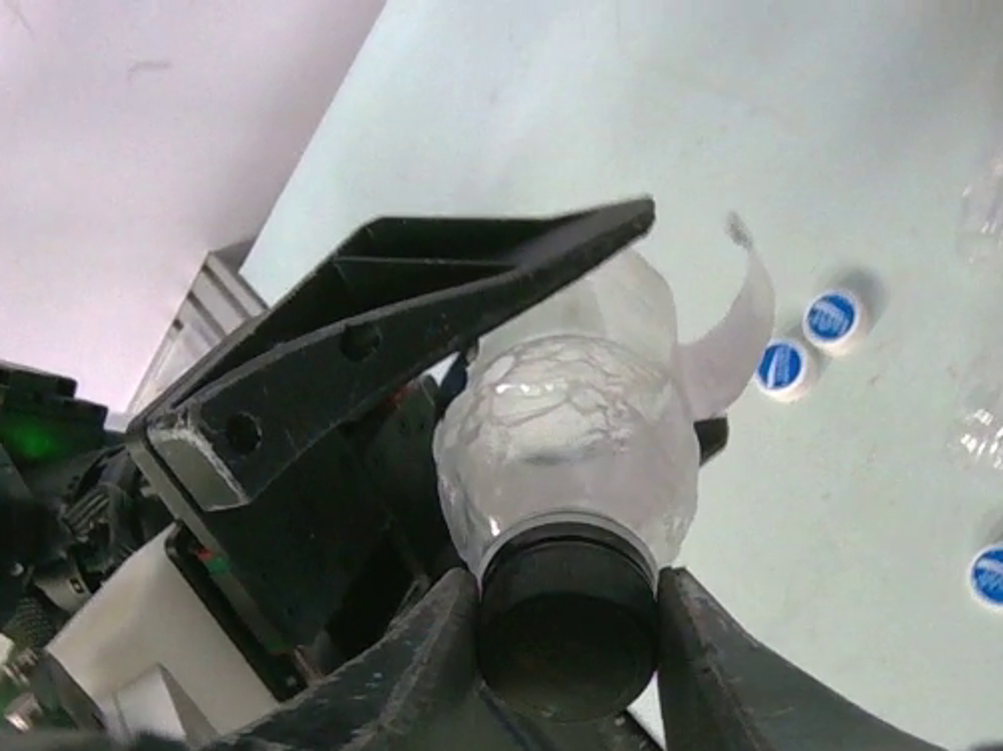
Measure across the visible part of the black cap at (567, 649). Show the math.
True size ≈ 3.2 cm
Edges: (567, 524), (567, 720)
Size in the image = 720 − 524 = 196 px
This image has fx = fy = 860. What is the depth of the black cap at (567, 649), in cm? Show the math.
Depth = focal length × true size ÷ size in the image = 860 × 3.2 ÷ 196 = 14.0 cm
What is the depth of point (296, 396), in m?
0.174
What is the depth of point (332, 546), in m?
0.203
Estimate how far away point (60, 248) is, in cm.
69.6
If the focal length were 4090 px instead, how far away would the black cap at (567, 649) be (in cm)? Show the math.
Depth = focal length × true size ÷ size in the image = 4090 × 3.2 ÷ 196 = 66.8 cm
